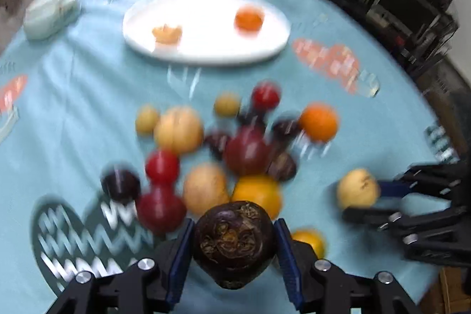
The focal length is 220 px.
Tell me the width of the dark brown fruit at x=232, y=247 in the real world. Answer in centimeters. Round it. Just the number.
4

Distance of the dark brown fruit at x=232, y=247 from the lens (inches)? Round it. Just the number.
4

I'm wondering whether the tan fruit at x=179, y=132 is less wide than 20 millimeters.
No.

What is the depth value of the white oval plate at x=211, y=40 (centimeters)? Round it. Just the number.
27

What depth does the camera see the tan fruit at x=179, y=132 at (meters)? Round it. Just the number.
0.17

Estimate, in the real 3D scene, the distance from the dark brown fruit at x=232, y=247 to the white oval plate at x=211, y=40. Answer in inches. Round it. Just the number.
11

